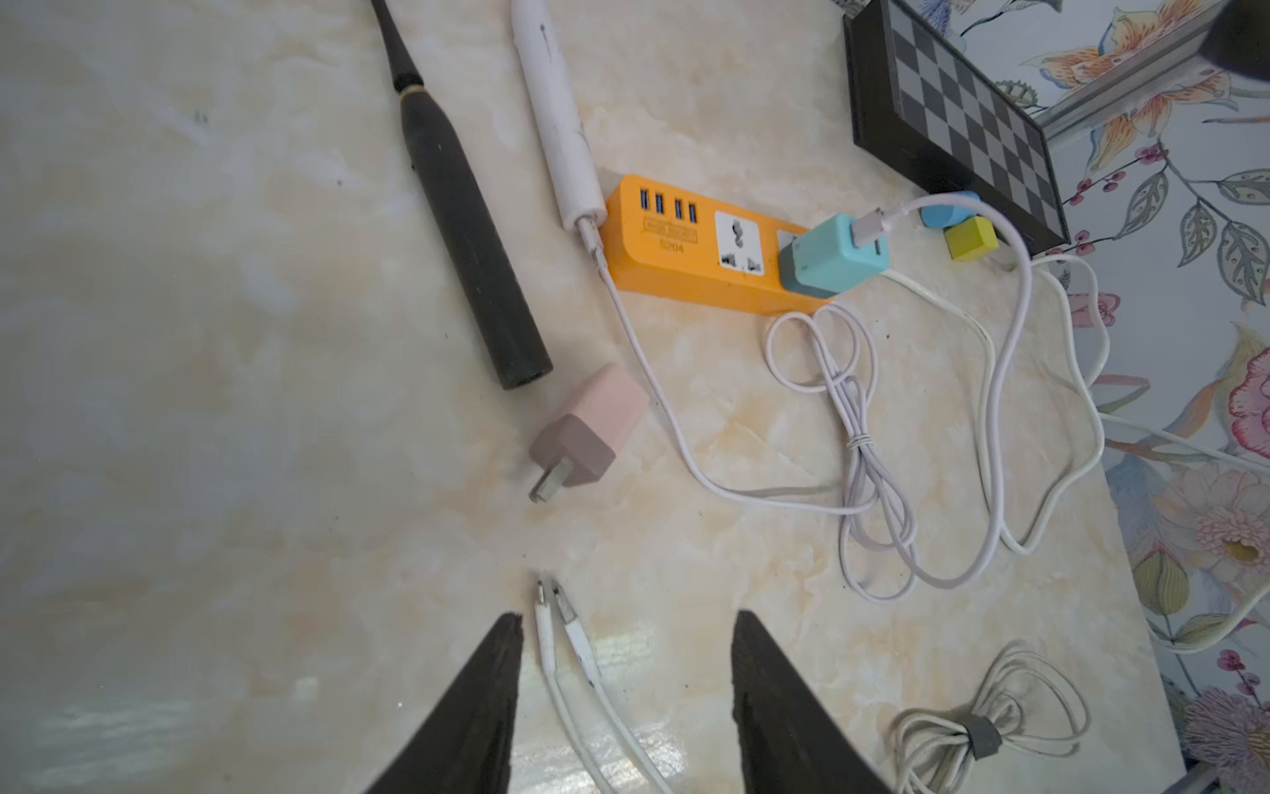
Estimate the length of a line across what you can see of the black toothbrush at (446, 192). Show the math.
Physical size ≈ 2.2 cm
Edge pixels: (428, 200), (476, 181)
Apparent size = √((476 − 428)² + (200 − 181)²) = 52 px
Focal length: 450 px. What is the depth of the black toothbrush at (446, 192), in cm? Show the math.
Distance from the camera = focal length × physical size ÷ apparent size = 450 × 2.2 ÷ 52 = 19.0 cm
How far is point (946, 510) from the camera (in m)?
0.349
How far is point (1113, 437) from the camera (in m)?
0.557
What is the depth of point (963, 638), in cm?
32.4
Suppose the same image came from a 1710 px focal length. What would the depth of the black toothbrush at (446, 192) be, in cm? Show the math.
Distance from the camera = focal length × physical size ÷ apparent size = 1710 × 2.2 ÷ 52 = 72.3 cm
